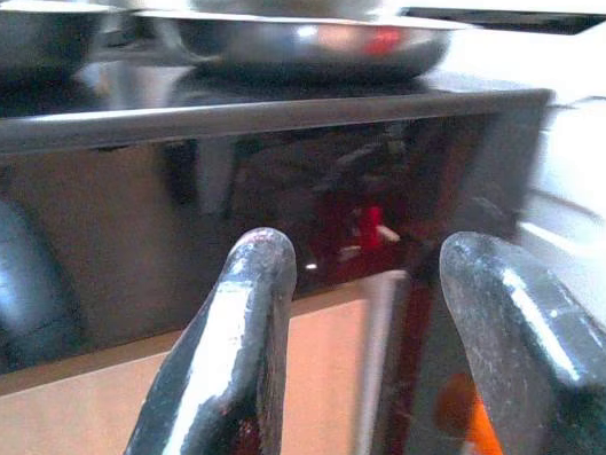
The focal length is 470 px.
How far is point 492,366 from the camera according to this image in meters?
0.075

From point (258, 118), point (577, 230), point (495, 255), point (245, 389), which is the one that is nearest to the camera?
point (245, 389)

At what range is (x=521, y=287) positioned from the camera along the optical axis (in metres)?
0.069

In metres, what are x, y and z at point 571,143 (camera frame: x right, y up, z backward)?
(0.195, 0.061, -0.324)

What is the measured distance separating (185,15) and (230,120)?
0.273 ft

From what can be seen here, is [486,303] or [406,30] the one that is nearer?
[486,303]

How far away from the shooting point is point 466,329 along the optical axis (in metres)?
0.086

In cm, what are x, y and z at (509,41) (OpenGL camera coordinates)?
(16.3, 14.6, -35.2)

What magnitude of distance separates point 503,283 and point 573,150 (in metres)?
0.308

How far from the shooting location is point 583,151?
1.039ft

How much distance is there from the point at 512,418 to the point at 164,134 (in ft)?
0.533

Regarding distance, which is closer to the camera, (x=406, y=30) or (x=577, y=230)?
(x=406, y=30)

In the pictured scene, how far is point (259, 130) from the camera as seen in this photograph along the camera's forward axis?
203mm

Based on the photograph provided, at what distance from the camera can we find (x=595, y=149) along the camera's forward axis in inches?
12.19

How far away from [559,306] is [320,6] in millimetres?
218

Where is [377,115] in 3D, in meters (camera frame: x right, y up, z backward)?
(0.037, 0.055, -0.223)

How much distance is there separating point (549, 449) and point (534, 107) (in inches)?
9.84

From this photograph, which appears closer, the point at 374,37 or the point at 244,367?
the point at 244,367

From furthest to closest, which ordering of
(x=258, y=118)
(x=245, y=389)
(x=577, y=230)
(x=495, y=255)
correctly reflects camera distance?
(x=577, y=230) > (x=258, y=118) > (x=495, y=255) > (x=245, y=389)

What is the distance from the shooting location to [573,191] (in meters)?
0.329

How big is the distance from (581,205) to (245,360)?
1.118 ft

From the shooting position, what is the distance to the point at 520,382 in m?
0.065

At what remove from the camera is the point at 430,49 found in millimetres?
238
